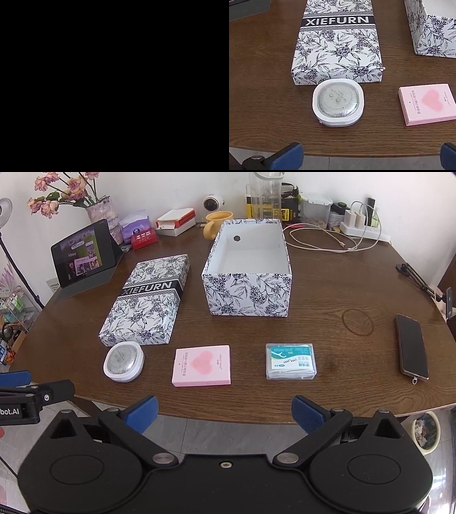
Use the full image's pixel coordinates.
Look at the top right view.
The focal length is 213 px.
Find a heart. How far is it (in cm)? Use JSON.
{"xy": [428, 104], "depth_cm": 34.5}
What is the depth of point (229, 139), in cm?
30.0
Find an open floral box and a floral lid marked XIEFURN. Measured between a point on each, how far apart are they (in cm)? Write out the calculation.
Open floral box: pixel (446, 12), depth ≈ 53.6 cm
Floral lid marked XIEFURN: pixel (339, 37), depth ≈ 39.8 cm
Difference in the image plane ≈ 29.3 cm
Depth difference = 53.6 - 39.8 = 13.8 cm
Straight-line distance = sqrt(difference in the image plane^2 + depth difference^2) = sqrt(29.3^2 + 13.8^2) = 32.4 cm
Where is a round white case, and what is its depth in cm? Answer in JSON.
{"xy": [338, 103], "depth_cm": 31.6}
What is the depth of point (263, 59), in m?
0.405
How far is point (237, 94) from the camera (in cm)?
35.1
